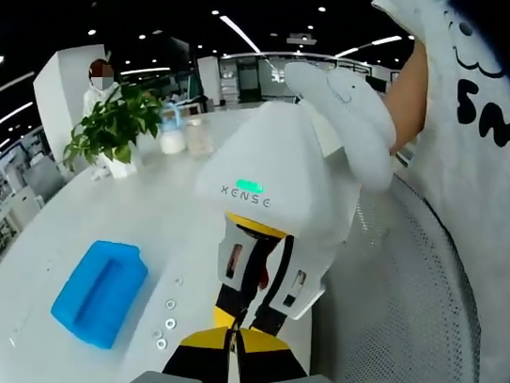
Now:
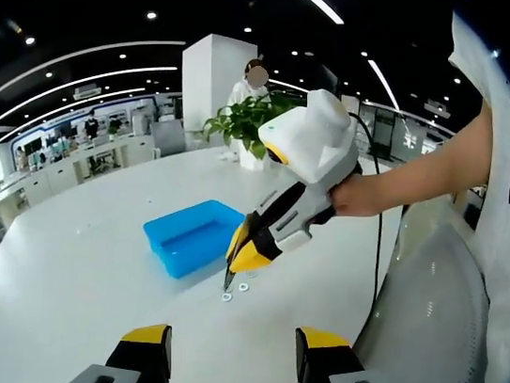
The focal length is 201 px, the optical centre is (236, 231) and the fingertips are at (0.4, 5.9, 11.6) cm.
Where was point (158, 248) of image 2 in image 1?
[76, 328]
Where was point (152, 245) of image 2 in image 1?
[69, 328]
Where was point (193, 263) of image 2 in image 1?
[114, 323]
